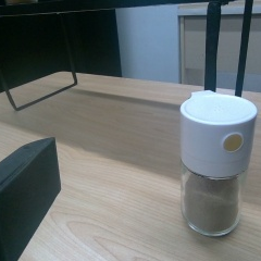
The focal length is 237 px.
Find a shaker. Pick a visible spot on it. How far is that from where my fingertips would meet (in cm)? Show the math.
Where the fingertips would meet: pixel (166, 144), depth: about 11.2 cm
Shaker: pixel (217, 167), depth: about 22.5 cm
Forward = object depth - fingertip depth = 22.5 - 11.2 = 11.3 cm
Right of the fingertips: about 5.7 cm
Down from the fingertips: about 2.9 cm
Distance = sqrt(forward^2 + right^2 + down^2) = sqrt(11.3^2 + 5.7^2 + 2.9^2) = 13.0 cm
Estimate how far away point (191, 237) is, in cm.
28.9
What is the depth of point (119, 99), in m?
0.72
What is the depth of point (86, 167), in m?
0.43
